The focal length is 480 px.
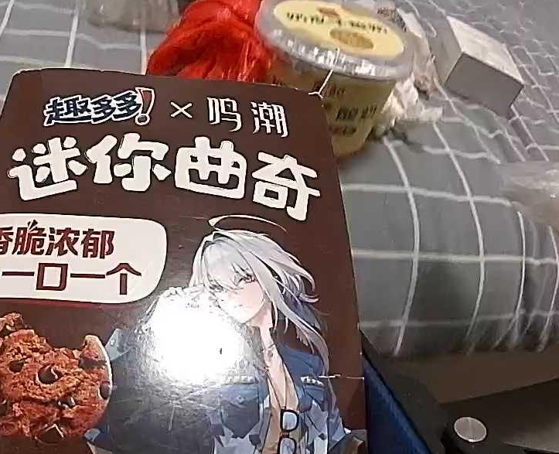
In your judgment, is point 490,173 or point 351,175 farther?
point 490,173

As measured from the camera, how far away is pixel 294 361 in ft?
0.309

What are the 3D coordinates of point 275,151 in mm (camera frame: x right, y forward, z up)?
(-1, 121, 19)

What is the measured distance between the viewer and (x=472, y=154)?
310 mm

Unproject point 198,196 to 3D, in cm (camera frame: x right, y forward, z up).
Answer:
(-1.8, 10.7, 0.7)

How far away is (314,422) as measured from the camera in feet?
0.292

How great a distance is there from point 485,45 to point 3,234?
0.422 metres

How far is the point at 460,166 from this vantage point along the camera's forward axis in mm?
294

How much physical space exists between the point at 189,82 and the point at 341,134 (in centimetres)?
13.5

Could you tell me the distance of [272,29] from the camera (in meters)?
0.219

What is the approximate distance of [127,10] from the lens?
28.9 centimetres

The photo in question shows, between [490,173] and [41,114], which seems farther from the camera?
[490,173]

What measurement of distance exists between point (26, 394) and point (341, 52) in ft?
0.636

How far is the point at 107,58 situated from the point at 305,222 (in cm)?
21.9

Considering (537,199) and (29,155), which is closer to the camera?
(29,155)

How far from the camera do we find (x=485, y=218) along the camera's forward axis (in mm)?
279

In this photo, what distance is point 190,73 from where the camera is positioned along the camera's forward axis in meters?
0.248

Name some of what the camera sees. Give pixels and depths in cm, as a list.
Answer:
- brown cookie box (155,363): 8.6 cm
- red plastic bag (216,42): 24.8 cm
- small white box (483,65): 36.1 cm
- yellow cup (340,69): 21.1 cm
